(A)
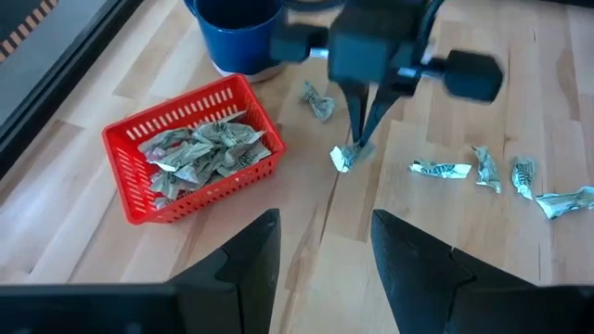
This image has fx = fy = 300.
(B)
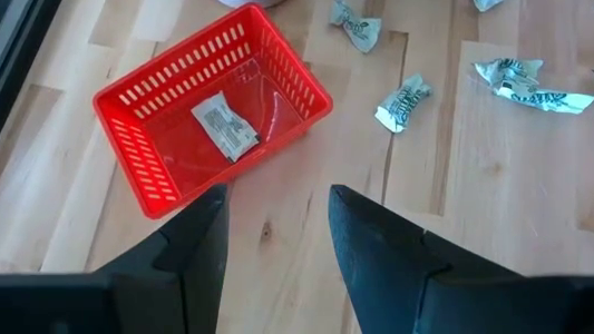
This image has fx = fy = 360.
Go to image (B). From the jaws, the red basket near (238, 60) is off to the left as seen in the photo.
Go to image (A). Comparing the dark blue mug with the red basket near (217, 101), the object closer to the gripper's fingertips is the red basket.
